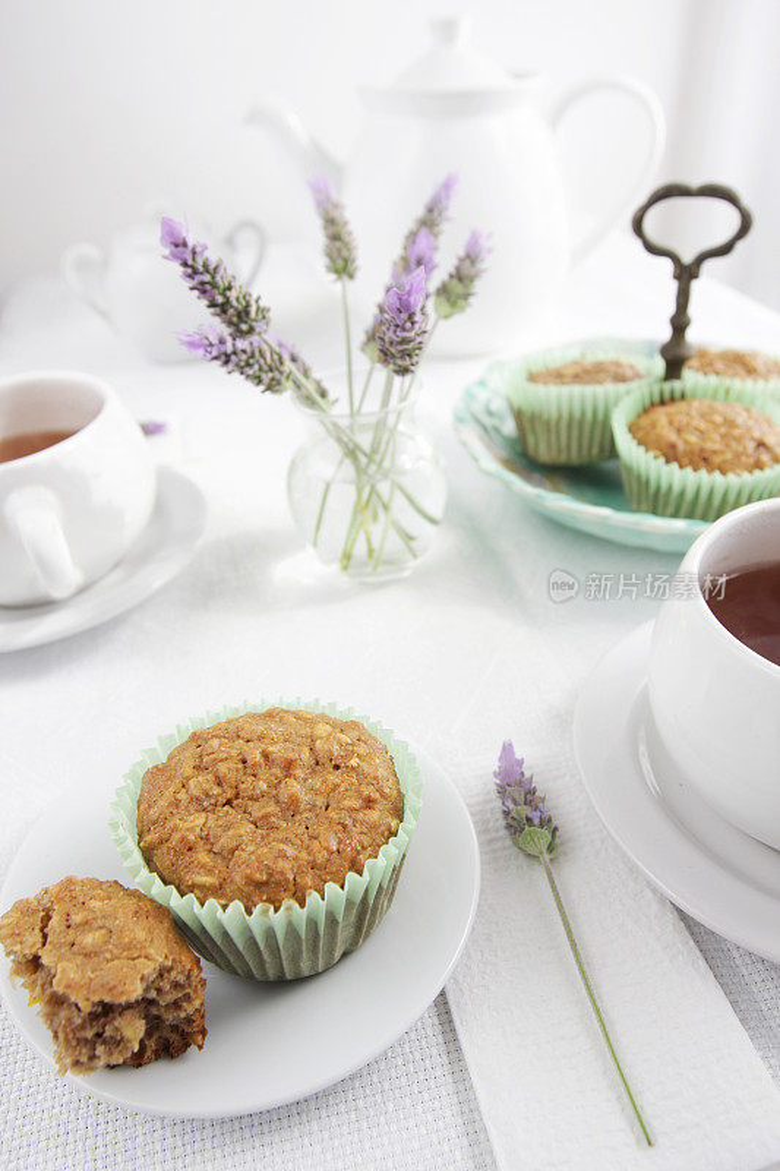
| the glass vase span across (centimetres) | 6.7 |
| the muffin in green paper liner seen at column 291, row 919 span across (centimetres) | 7.4 |
| farther one between the mint green plate seen at column 561, row 485 and the muffin in green paper liner seen at column 291, row 919 | mint green plate |
| measured depth of the glass vase (centimetres) | 48.6 |
